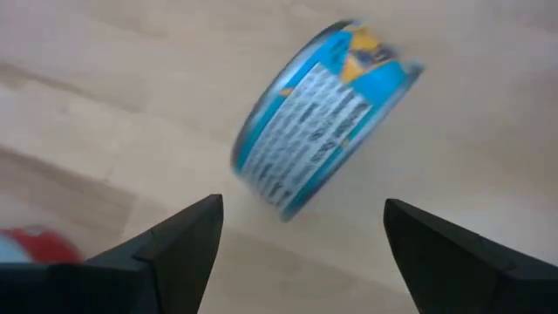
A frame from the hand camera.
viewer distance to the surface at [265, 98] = 0.094 m
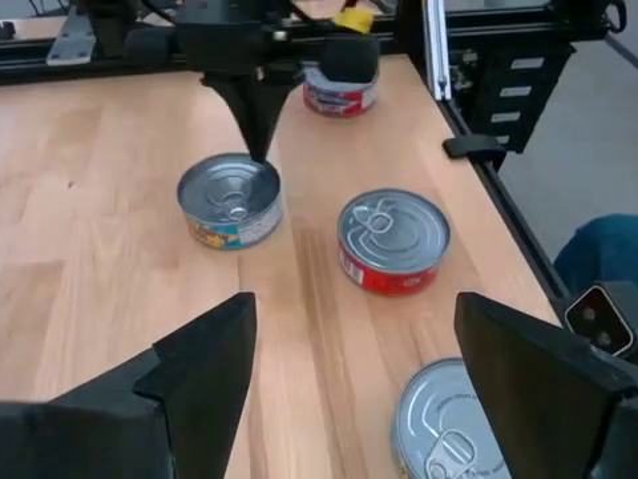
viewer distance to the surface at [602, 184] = 1.642 m
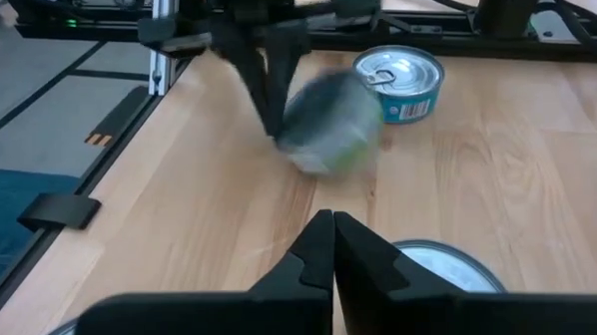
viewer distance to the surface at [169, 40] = 0.235 m
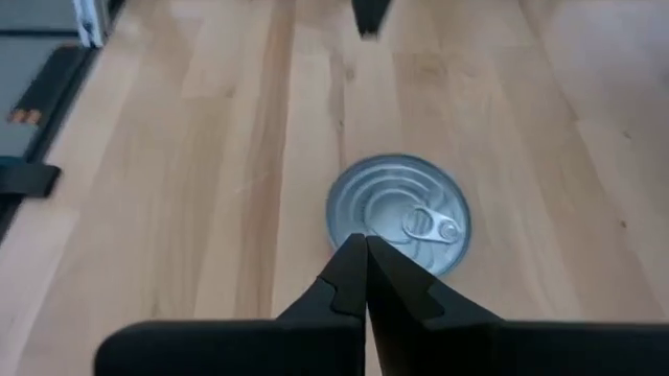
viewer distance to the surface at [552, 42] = 0.327 m
